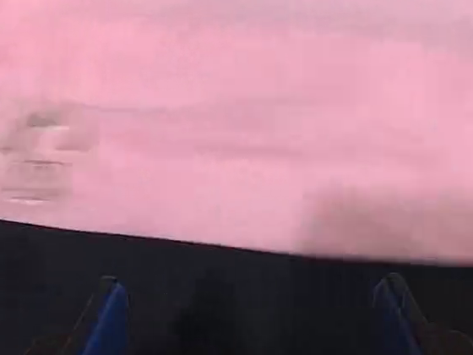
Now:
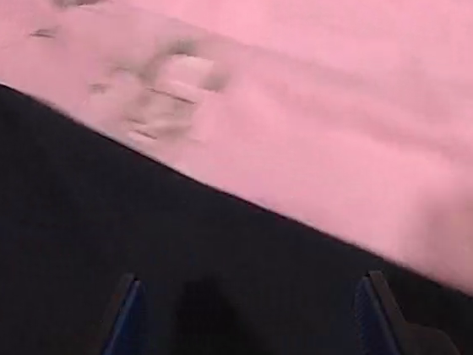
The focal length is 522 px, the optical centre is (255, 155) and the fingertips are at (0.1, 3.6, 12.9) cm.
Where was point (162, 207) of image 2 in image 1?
[59, 252]
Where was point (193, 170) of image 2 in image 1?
[76, 220]
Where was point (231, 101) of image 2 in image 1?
[97, 156]
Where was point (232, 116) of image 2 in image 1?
[100, 168]
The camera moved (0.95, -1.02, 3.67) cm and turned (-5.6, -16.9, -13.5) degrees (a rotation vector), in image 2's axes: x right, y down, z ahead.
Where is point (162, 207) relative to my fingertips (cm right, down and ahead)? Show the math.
Same point in image 1: (59, 252)
Lens distortion: too large to triangulate
Depth by eye ≈ 17.1 cm
Right of the camera = (x - centre x) · depth / focal length = (162 - 255) · 17.1 / 522 = -3.0 cm
Down from the camera = (y - centre y) · depth / focal length = (207 - 155) · 17.1 / 522 = 1.7 cm
Offset = (right, down, depth) - fingertips = (-3.0, 1.7, 17.1) - (0.1, 3.6, 12.9) = (-3.1, -1.9, 4.2) cm
If I closed now, would that point be between the fingertips? no
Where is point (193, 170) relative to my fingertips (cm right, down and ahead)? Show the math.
Same point in image 1: (76, 220)
Lens distortion: too large to triangulate
Depth by eye ≈ 17.9 cm
Right of the camera = (x - centre x) · depth / focal length = (193 - 255) · 17.9 / 522 = -2.1 cm
Down from the camera = (y - centre y) · depth / focal length = (170 - 155) · 17.9 / 522 = 0.5 cm
Offset = (right, down, depth) - fingertips = (-2.1, 0.5, 17.9) - (0.1, 3.6, 12.9) = (-2.2, -3.1, 5.0) cm
If I closed now, would that point be between the fingertips? no
